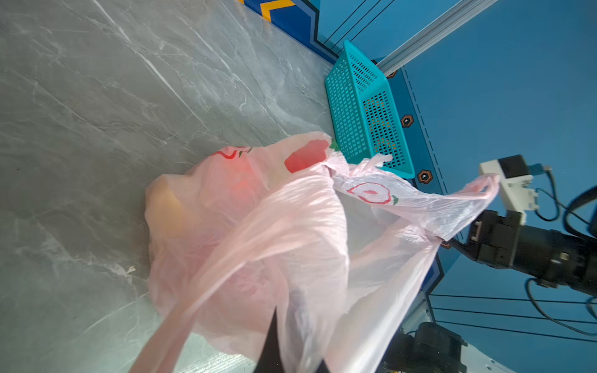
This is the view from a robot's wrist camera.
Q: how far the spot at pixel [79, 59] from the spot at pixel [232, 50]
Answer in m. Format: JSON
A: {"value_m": 0.246}
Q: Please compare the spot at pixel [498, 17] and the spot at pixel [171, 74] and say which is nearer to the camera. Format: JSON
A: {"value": "spot at pixel [171, 74]"}
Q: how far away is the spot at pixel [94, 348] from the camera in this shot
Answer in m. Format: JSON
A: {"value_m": 0.200}
